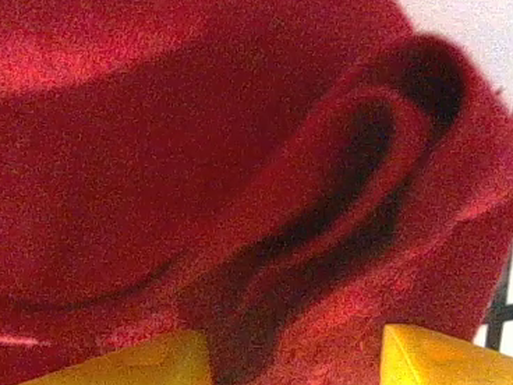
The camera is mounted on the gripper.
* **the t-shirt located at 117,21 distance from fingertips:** 61 mm
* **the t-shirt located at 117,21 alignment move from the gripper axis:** left by 26 mm and up by 54 mm
